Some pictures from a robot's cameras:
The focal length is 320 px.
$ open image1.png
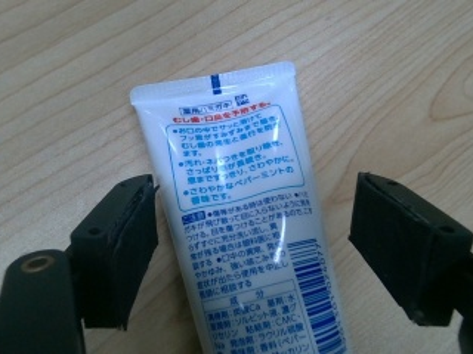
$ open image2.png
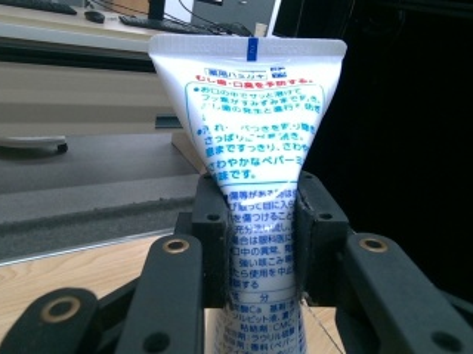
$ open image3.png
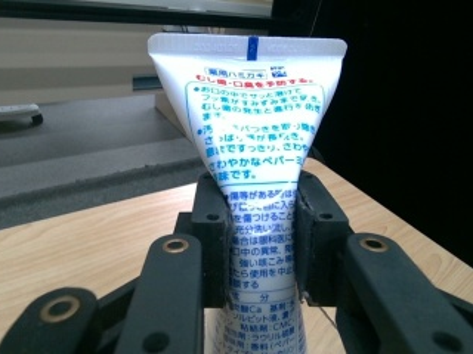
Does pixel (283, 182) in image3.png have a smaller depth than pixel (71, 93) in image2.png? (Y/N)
Y.
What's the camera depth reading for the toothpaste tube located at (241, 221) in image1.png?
0.107 m.
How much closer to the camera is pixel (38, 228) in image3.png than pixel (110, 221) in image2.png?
1.015 m.
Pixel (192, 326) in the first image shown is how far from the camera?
0.111 m.
